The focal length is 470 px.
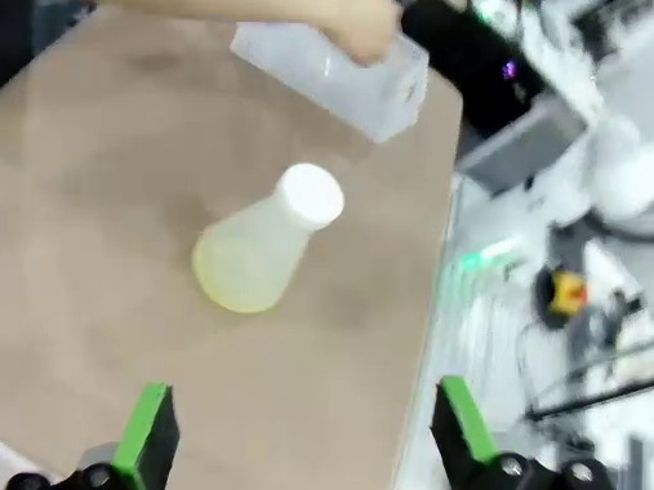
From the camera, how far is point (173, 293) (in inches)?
17.48

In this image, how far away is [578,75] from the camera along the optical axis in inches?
74.82

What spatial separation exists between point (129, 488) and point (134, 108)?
19.86 inches

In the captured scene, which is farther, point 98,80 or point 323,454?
point 98,80

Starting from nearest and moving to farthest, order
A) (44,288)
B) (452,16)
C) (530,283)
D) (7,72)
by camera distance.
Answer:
(44,288) < (7,72) < (530,283) < (452,16)

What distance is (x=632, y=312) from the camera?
1106 millimetres

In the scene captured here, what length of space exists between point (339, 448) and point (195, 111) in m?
0.430

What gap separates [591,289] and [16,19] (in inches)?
49.45

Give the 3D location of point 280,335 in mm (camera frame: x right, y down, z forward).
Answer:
(-49, 96, 486)

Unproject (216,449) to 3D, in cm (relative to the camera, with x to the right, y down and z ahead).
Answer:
(-10.3, 19.1, 40.0)

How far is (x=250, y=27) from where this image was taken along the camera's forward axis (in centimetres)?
58.3

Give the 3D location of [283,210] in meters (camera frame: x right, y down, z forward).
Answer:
(-0.033, -0.026, 0.353)

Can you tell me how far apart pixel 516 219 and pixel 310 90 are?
1.513ft

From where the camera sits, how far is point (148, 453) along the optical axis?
4.27 inches

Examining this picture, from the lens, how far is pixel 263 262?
405mm

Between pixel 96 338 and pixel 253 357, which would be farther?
pixel 253 357

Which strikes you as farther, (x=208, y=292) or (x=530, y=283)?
(x=530, y=283)

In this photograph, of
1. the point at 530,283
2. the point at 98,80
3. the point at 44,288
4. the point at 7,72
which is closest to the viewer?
the point at 44,288

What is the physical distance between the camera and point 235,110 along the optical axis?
586mm

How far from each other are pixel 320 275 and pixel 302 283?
0.089 feet

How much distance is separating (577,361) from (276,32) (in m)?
0.933

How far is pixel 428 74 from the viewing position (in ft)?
2.896

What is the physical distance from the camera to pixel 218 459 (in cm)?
39.7
